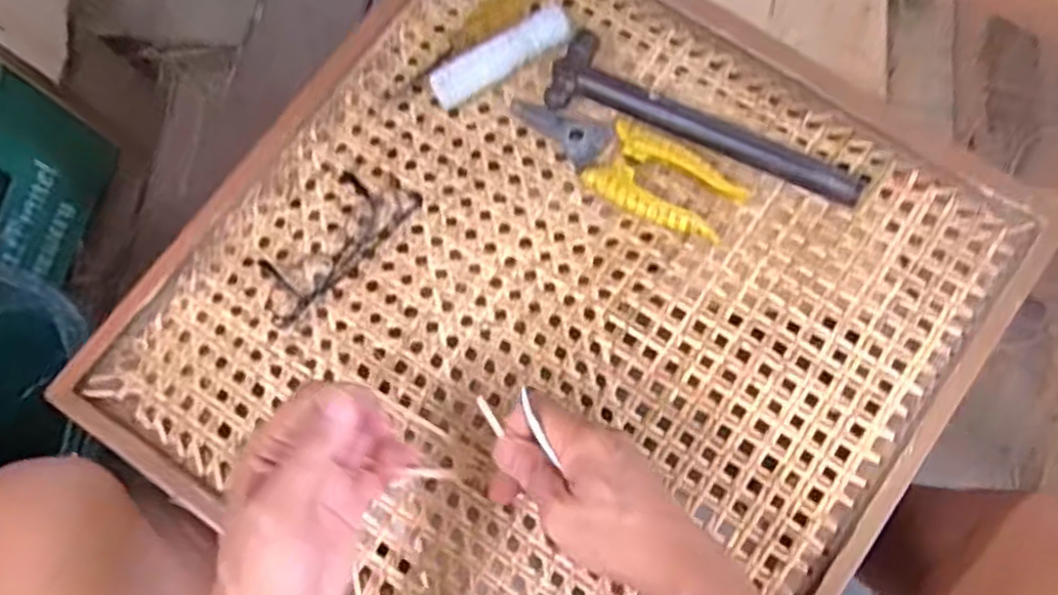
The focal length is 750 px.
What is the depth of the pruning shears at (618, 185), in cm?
49.7
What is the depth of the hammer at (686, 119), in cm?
49.8
